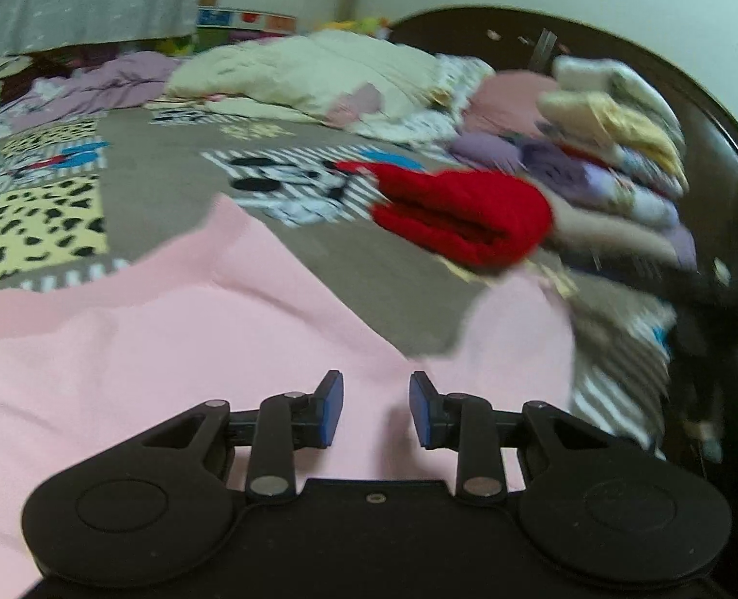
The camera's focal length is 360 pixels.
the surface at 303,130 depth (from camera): 724 mm.
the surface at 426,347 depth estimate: 249 mm.
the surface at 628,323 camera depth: 339 mm.
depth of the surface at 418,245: 376 mm.
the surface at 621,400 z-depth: 241 mm.
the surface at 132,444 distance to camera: 63 mm.
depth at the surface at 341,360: 218 mm.
